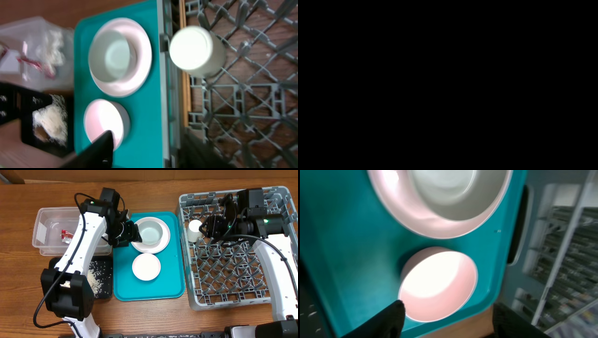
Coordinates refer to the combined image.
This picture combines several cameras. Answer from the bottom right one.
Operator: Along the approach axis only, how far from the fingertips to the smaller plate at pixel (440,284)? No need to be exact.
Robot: 0.15 meters.
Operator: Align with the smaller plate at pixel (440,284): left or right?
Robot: Left.
